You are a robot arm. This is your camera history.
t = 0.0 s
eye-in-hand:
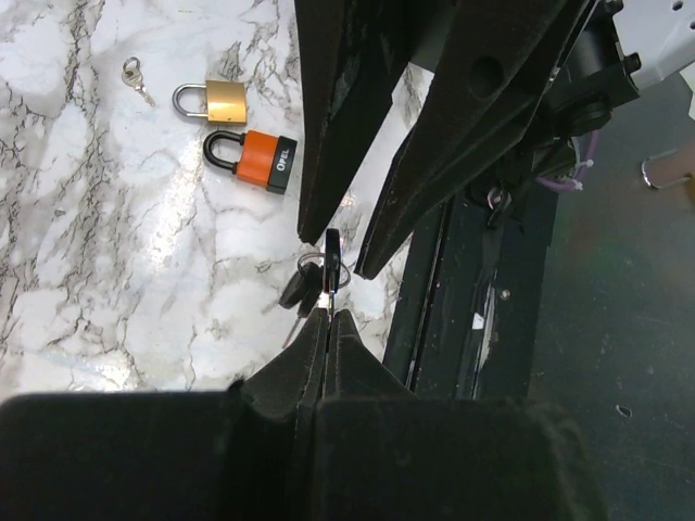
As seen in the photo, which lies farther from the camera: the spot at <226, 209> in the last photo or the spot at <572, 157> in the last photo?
My answer is the spot at <572, 157> in the last photo.
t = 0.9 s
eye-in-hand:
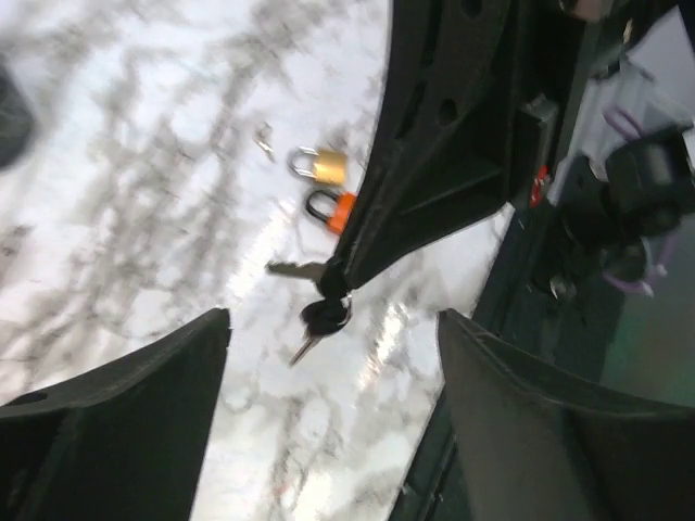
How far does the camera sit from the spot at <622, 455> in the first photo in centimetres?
The camera is 45.0 centimetres from the spot at <622, 455> in the first photo.
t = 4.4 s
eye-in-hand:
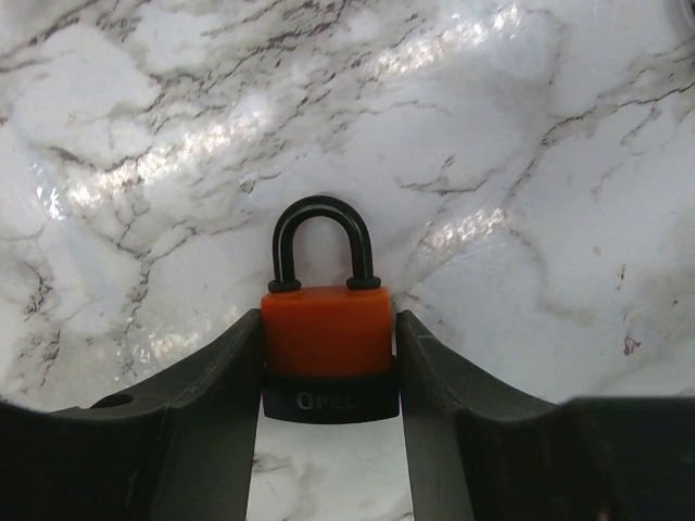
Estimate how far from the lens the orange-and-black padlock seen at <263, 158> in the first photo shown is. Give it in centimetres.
It's roughly 34.3 centimetres from the lens.
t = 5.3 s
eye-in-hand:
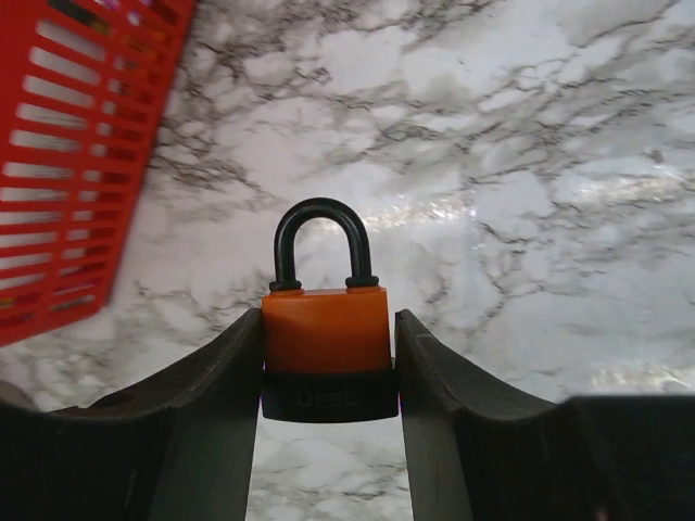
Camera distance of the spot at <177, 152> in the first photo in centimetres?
34.1 centimetres, roughly.
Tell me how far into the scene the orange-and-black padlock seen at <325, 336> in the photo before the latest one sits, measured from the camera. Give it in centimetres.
Roughly 13.5 centimetres from the viewpoint.
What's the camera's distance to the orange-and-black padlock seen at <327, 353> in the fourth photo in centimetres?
It's about 13.5 centimetres away.
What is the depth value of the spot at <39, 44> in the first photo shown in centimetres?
The spot at <39, 44> in the first photo shown sits about 31.8 centimetres away.
